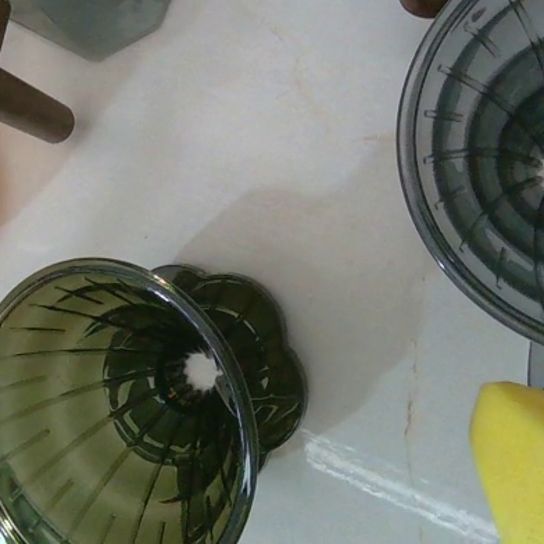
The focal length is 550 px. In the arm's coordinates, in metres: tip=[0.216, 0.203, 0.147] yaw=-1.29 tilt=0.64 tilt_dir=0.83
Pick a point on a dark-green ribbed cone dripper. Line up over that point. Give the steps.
Dark-green ribbed cone dripper: at (115, 433)
Where the gripper would land: (350, 315)
Gap right in the picture ≈ -0.085 m
Gap up in the picture ≈ -0.046 m
Picture right, in the arm's axes = (cos(yaw), sin(yaw)) = (cos(-1.29), sin(-1.29)) = (0.277, -0.961)
Picture up, in the arm's axes = (-sin(yaw), cos(yaw)) = (0.961, 0.277)
Move = gap right · picture right + gap up · picture up = -0.085 · (0.277, -0.961) + (-0.046) · (0.961, 0.277) = (-0.068, 0.069) m
Target = tip + move = (0.216, 0.203) + (-0.068, 0.069) = (0.148, 0.272) m
Distance to move = √((-0.068)² + 0.069²) = 0.097 m
Lined up before moving (within 0.02 m)? 0.097 ≥ 0.02, so no
